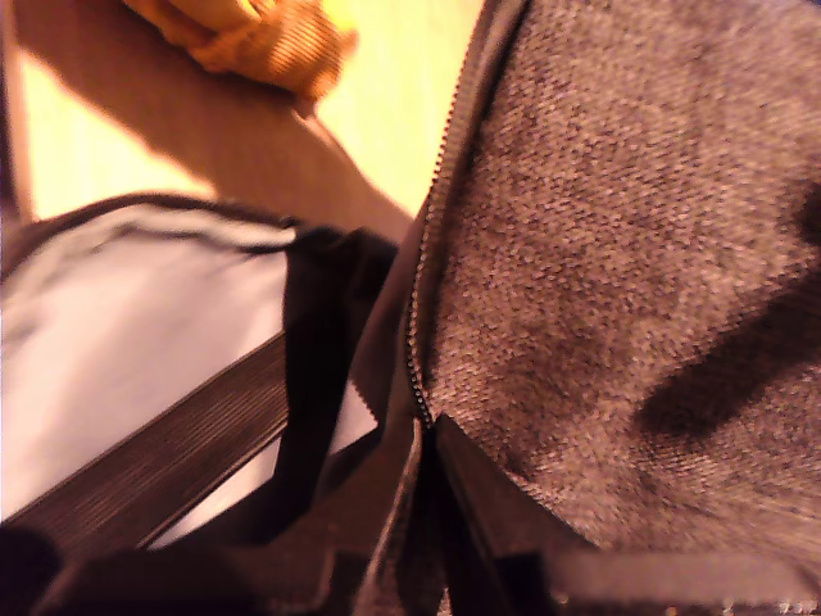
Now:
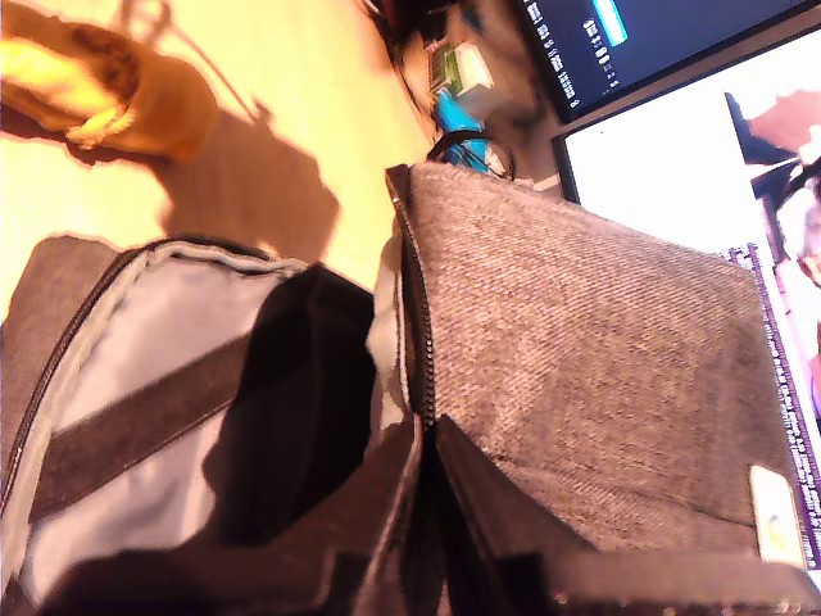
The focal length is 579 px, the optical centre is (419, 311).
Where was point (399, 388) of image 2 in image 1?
moved
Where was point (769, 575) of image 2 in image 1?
on the gripper
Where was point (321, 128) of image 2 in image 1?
[447, 75]
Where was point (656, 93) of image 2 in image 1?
out of view
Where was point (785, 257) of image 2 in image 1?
out of view
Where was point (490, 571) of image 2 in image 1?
on the gripper
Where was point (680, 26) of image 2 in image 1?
out of view
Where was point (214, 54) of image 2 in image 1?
out of view
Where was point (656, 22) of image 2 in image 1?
out of view
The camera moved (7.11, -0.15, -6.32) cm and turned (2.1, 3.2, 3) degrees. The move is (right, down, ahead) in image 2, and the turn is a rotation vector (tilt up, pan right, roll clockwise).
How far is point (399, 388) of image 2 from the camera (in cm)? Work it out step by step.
Match in image 1: it moved, so can't triangulate
Depth by eye ≈ 12.7 cm
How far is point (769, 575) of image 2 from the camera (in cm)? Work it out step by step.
Match in image 1: it moves with the camera, so can't triangulate
Depth by eye ≈ 5.4 cm
